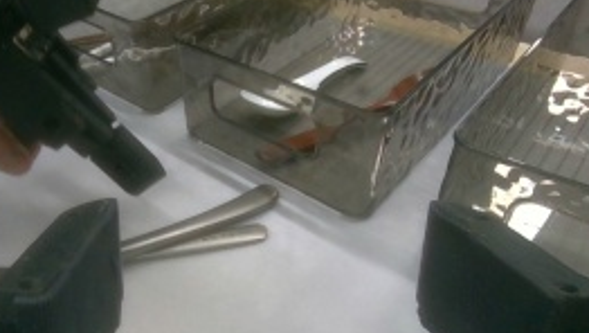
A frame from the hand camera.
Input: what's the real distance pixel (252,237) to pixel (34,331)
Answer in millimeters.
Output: around 224 mm
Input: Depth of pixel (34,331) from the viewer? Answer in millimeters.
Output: around 59 mm
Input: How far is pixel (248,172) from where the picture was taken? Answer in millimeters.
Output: around 330 mm
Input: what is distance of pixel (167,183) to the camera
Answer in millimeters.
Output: around 318 mm
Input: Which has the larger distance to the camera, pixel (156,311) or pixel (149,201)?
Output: pixel (149,201)
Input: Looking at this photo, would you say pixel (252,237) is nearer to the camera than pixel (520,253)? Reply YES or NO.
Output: NO
